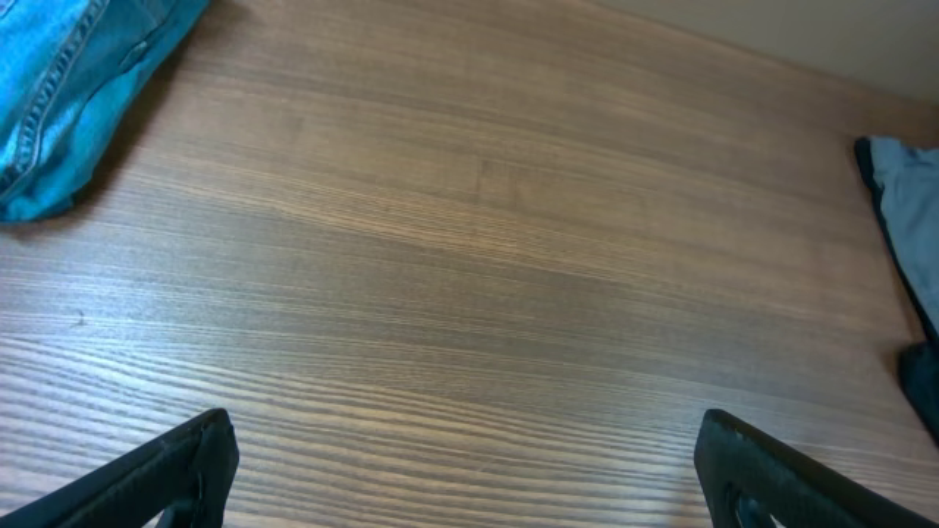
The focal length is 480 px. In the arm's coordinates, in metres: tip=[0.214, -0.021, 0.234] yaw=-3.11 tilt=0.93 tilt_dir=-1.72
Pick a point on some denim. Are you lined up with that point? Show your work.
Denim: pixel (85, 49)
Going straight down, the gripper lands at: (378, 474)
Offset right in the picture ~ -0.229 m
Offset up in the picture ~ 0.261 m
Picture right, in the arm's axes = (cos(yaw), sin(yaw)) = (cos(-3.11), sin(-3.11)) = (-1.000, -0.032)
Picture up, in the arm's axes = (-sin(yaw), cos(yaw)) = (0.032, -1.000)
Move = offset right * picture right + offset up * picture up = -0.229 * (-1.000, -0.032) + 0.261 * (0.032, -1.000) = (0.237, -0.254) m
Goal = tip + move = (0.214, -0.021) + (0.237, -0.254) = (0.451, -0.275) m
Distance to move = sqrt(0.237**2 + (-0.254)**2) = 0.347 m
Lined up (within 0.02 m)? 0.347 >= 0.02, so no
